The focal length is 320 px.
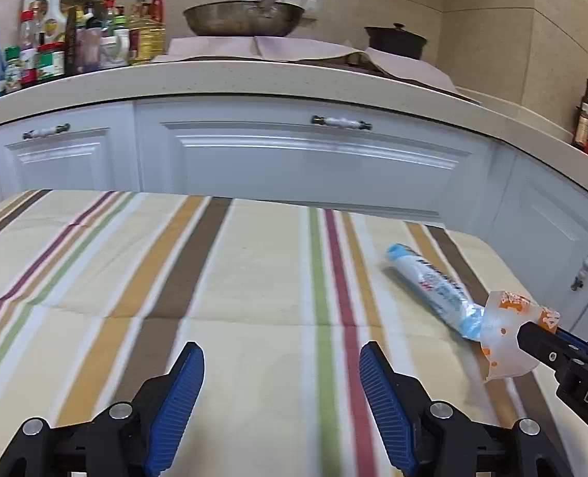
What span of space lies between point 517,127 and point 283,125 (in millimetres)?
514

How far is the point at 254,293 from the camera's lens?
0.250m

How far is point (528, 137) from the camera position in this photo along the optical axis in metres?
0.521

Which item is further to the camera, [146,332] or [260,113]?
[260,113]

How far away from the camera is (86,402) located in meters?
0.142

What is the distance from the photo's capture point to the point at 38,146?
18.91 inches

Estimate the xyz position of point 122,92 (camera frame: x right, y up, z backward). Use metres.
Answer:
(-0.301, 0.271, -0.471)

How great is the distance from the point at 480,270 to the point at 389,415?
1.004ft

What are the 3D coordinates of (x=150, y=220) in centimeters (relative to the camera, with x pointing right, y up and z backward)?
(-16.3, 2.4, -33.8)

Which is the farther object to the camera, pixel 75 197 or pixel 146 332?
pixel 75 197

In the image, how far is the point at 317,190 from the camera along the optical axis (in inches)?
25.18

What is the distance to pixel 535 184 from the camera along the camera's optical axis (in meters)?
0.533

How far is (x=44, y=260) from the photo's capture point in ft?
0.825

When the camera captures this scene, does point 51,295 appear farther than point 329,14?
No

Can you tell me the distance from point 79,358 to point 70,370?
0.012 metres

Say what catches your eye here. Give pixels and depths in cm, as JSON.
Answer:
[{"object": "black pot", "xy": [396, 40], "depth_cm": 71.6}, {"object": "pan", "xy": [246, 19], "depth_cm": 59.6}]

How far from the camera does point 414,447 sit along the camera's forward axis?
0.063 meters

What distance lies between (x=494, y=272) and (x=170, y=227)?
37.5 centimetres
